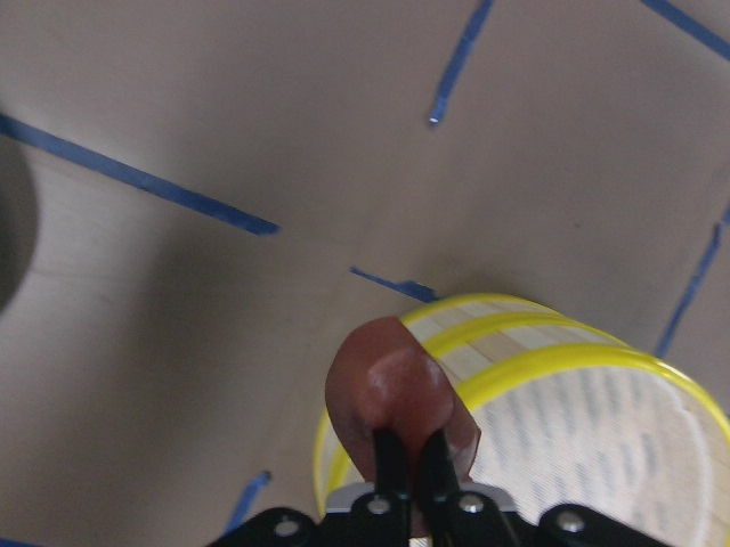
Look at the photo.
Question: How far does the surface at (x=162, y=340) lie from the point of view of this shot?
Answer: roughly 319 millimetres

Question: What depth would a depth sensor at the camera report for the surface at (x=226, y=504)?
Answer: roughly 346 millimetres

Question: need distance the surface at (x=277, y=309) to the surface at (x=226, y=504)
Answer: roughly 135 millimetres

